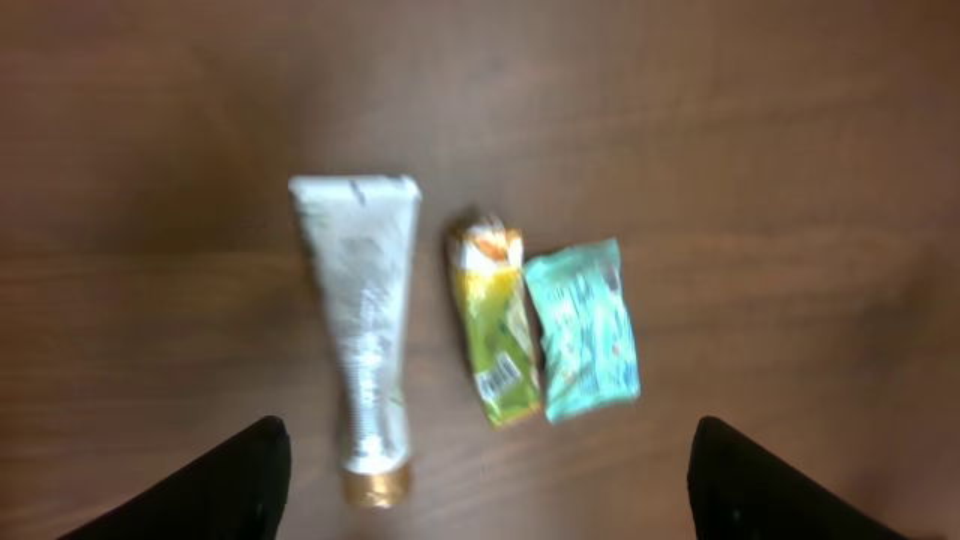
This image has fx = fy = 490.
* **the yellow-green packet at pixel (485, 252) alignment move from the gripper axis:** 0.002 m to the right and 0.046 m down
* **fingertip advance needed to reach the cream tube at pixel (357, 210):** 0.220 m
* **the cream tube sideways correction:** 0.078 m to the left
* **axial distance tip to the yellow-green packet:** 0.196 m
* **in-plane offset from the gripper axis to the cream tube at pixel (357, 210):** 0.078 m to the left and 0.028 m down
